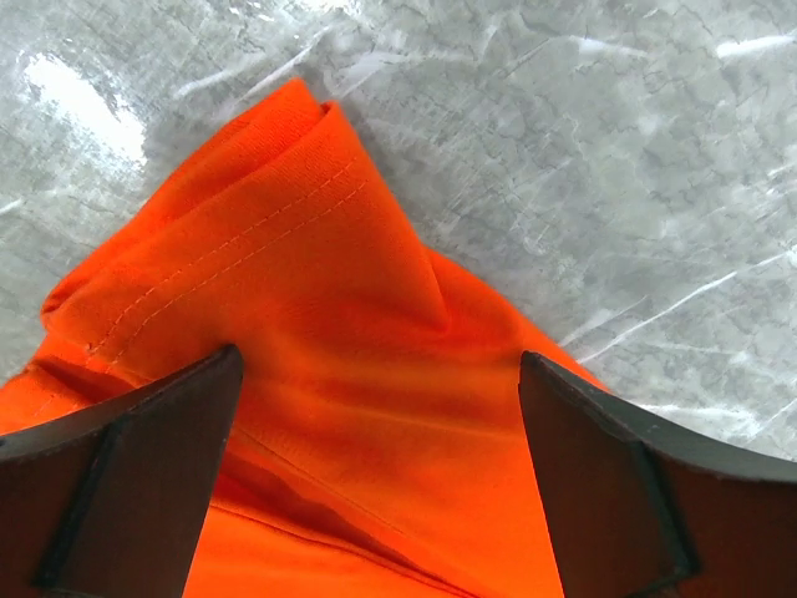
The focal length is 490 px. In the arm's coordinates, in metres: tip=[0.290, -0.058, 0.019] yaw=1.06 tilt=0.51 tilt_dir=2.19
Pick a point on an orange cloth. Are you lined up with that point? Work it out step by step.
Orange cloth: at (377, 479)
Where the gripper would land: (375, 354)
Gap right in the picture ≈ 0.001 m
Gap up in the picture ≈ -0.050 m
Picture right, in the arm's axes = (cos(yaw), sin(yaw)) = (cos(1.06), sin(1.06)) = (0.489, 0.872)
Picture up, in the arm's axes = (-sin(yaw), cos(yaw)) = (-0.872, 0.489)
Move = gap right × picture right + gap up × picture up = 0.001 × (0.489, 0.872) + (-0.050) × (-0.872, 0.489) = (0.044, -0.024) m
Goal = tip + move = (0.290, -0.058) + (0.044, -0.024) = (0.334, -0.082) m
Length of the move = √(0.044² + (-0.024)²) = 0.050 m
Lined up (within 0.02 m)? 0.050 ≥ 0.02, so no
